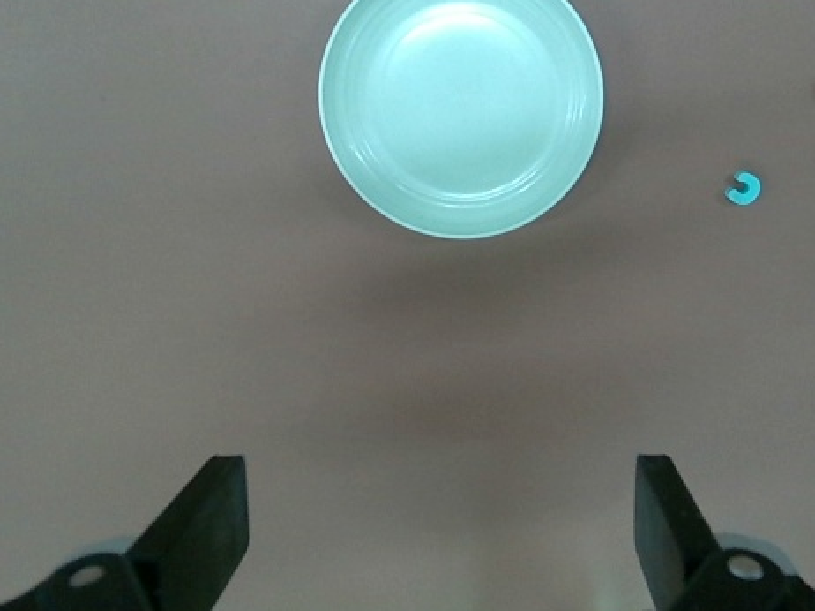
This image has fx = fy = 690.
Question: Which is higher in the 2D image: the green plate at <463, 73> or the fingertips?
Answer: the green plate at <463, 73>

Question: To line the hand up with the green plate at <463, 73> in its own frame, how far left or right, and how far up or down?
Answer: left 6 mm; up 134 mm

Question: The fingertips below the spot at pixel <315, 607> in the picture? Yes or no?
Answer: no

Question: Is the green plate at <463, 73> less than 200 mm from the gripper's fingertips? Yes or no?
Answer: no

